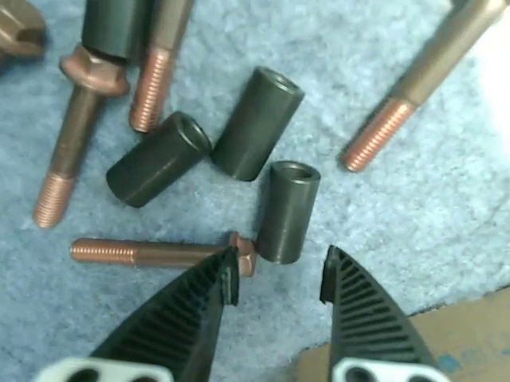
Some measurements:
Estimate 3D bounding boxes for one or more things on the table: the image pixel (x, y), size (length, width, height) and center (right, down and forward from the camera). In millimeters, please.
copper flange bolt: [96, 78]; [71, 17, 16]; [-64, -15, 125] mm

